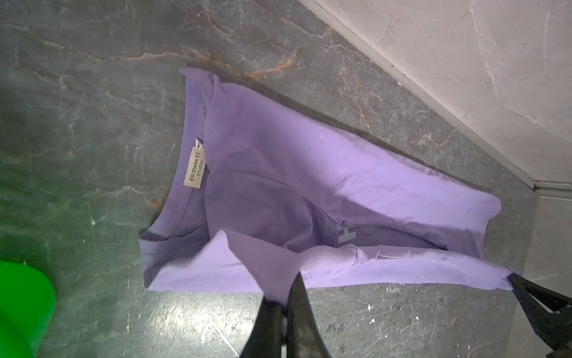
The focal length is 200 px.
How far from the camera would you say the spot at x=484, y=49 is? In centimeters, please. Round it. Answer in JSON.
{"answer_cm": 27}
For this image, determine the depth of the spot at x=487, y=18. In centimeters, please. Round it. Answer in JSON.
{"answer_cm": 24}
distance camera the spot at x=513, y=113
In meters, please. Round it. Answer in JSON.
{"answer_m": 0.35}
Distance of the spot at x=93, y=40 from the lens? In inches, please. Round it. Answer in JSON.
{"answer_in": 7}
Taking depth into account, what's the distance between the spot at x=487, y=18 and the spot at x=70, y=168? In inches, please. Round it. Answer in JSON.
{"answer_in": 18}
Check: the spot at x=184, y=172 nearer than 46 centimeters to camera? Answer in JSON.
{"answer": true}
